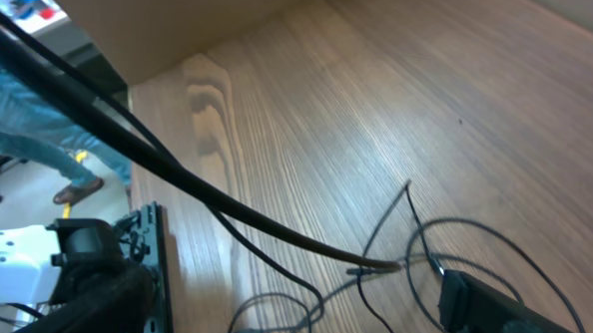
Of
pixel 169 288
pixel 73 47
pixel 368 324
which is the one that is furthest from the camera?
pixel 73 47

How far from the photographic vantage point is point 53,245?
1.062 feet

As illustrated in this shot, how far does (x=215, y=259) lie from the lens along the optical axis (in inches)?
18.27

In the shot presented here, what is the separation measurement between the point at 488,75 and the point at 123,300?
0.574 m

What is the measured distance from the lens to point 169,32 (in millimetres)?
737

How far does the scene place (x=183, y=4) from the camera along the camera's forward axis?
2.319 ft

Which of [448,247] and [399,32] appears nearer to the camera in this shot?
[448,247]

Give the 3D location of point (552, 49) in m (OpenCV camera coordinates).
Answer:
(0.399, -0.183, 0.494)

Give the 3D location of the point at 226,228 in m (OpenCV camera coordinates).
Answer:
(-0.105, 0.094, 0.487)

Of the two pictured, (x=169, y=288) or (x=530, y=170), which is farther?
(x=169, y=288)

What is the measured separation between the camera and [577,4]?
500mm

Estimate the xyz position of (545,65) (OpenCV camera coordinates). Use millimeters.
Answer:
(378, -154, 482)

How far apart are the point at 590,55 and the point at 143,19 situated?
81.5 centimetres

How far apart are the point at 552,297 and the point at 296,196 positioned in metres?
0.319

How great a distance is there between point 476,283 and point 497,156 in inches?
16.23

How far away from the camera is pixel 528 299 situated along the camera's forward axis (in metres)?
0.330

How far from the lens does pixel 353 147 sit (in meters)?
0.500

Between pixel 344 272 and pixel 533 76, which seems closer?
pixel 344 272

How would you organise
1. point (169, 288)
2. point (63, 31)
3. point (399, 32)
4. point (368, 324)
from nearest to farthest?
point (368, 324) < point (169, 288) < point (399, 32) < point (63, 31)

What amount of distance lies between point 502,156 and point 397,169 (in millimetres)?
136

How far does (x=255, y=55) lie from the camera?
714 mm

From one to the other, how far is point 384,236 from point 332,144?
17.3 cm

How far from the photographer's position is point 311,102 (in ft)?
1.906
